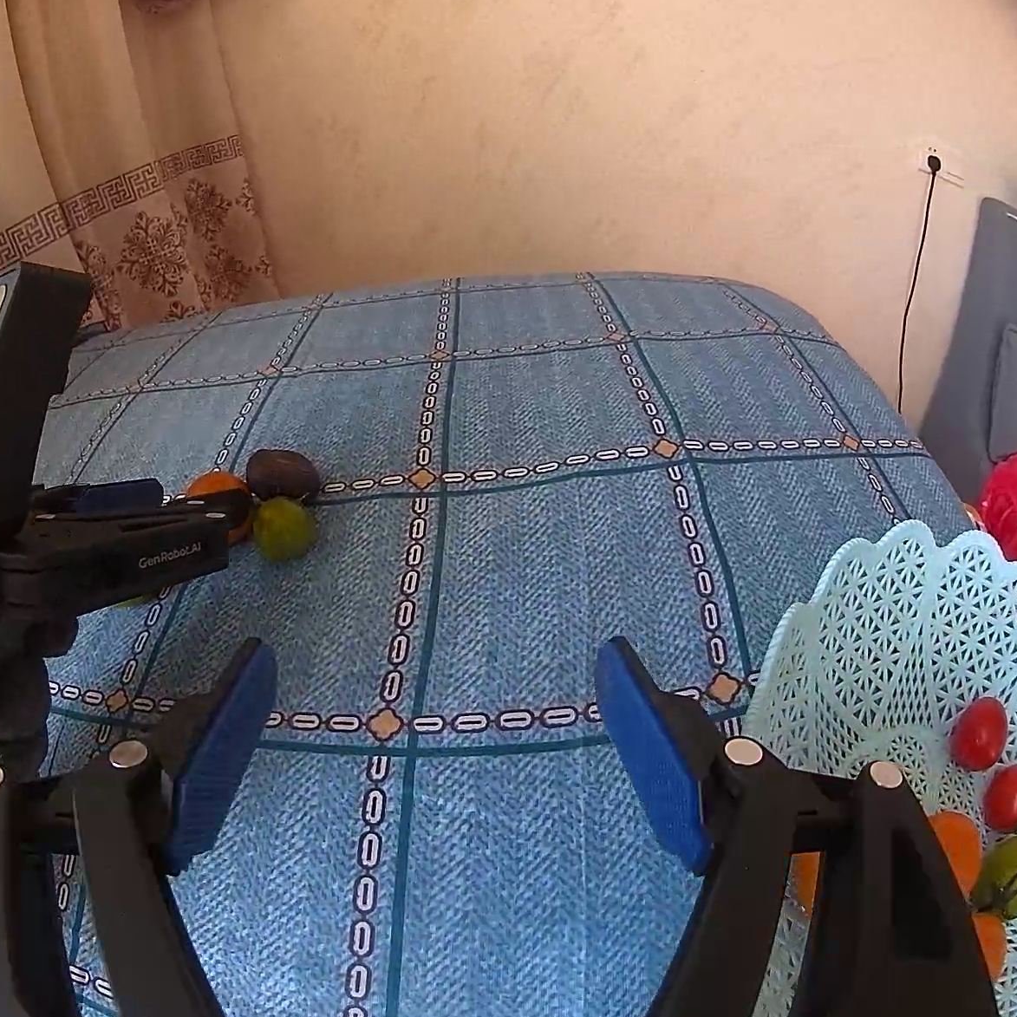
Input: Looking at the picture, what's the actual width of the green fruit near (285, 530) (cm)?
Output: 3.0
Input: Which is closer to where the photo was taken from, the bedspread near (439, 874) or the orange near (218, 479)?
Output: bedspread
Input: Tell me which of the basket near (872, 694) and the green fruit near (285, 530) sits nearer to the lens.
Output: basket
Input: I need the actual distance from the bedspread near (439, 874) to the basket near (872, 694), not the on-screen one. (in cm)
Output: 16.9
